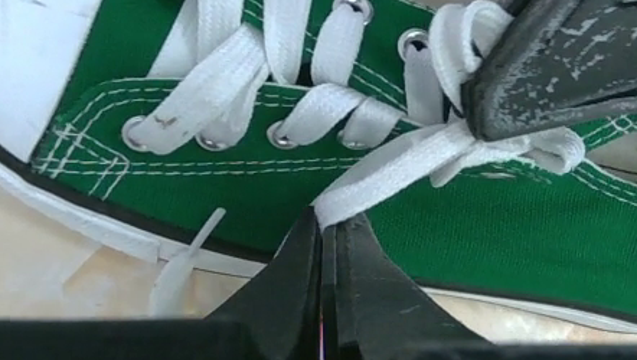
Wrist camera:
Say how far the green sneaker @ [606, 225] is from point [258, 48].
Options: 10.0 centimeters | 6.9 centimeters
10.0 centimeters
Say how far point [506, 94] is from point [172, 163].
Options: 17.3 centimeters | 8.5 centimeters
8.5 centimeters
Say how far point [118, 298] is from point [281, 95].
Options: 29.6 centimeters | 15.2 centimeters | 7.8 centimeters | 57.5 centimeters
7.8 centimeters
